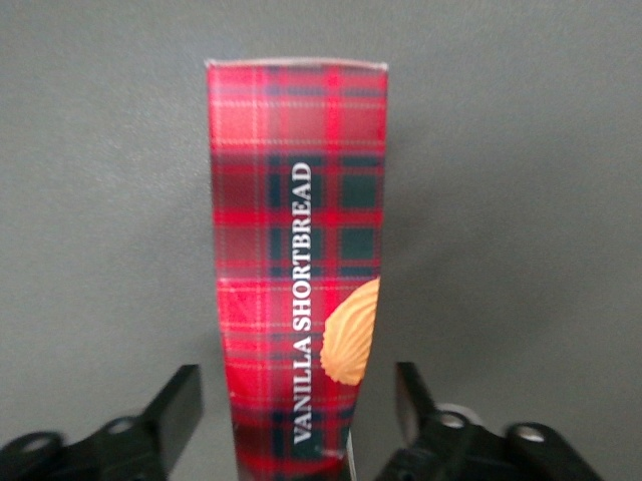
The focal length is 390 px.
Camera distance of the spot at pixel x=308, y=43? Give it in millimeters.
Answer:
About 177 millimeters.
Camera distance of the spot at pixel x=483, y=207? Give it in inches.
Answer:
The depth is 7.7 inches.
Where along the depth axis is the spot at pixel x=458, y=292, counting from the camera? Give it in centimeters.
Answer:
Its depth is about 20.4 centimeters.
